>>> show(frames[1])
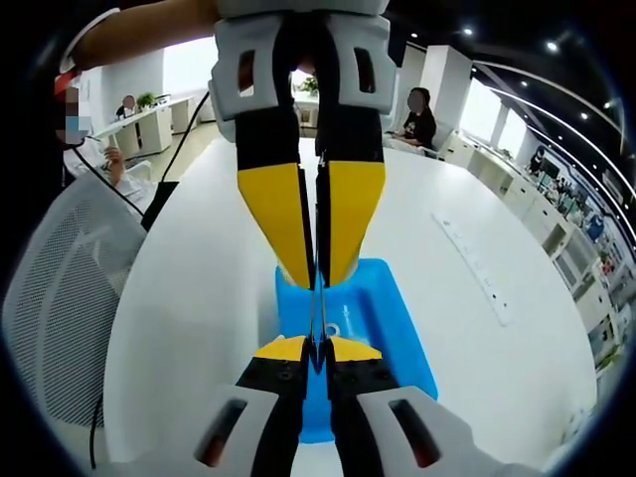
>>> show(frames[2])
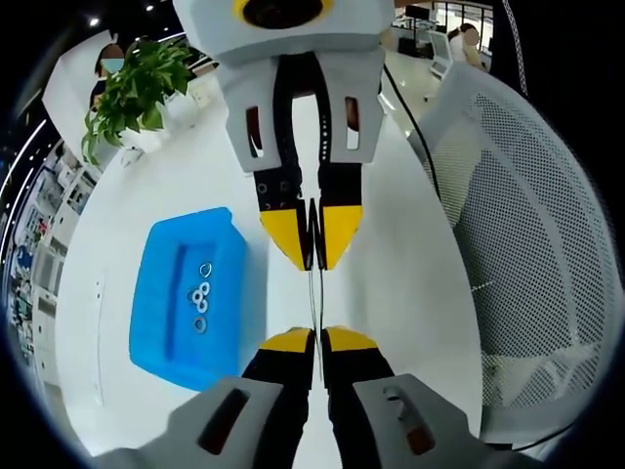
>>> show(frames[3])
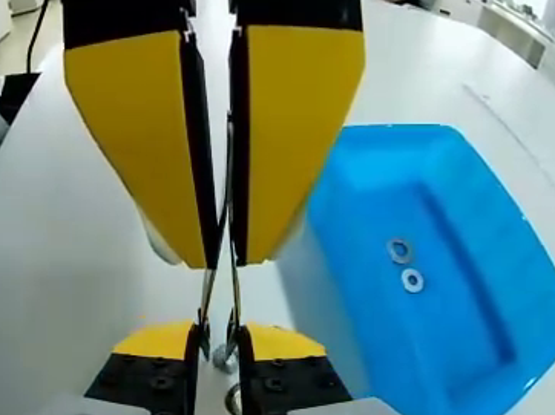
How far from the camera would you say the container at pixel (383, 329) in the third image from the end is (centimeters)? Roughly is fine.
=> 21
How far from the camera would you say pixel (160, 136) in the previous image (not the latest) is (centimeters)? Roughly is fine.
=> 42
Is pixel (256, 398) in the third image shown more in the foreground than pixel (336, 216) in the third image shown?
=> Yes.
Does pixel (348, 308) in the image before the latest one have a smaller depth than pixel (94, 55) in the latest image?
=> No.
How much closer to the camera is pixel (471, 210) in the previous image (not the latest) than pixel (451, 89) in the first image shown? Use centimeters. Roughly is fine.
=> 235
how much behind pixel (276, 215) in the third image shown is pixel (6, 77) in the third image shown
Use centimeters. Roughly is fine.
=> 54
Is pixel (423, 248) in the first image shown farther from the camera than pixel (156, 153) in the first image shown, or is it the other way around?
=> pixel (156, 153) in the first image shown
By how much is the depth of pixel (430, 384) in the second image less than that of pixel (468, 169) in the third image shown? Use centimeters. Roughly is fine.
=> 7
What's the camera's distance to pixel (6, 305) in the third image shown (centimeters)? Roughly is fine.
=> 12
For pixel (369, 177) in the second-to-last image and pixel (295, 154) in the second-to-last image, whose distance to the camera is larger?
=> pixel (369, 177) in the second-to-last image
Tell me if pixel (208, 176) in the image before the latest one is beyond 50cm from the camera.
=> No.
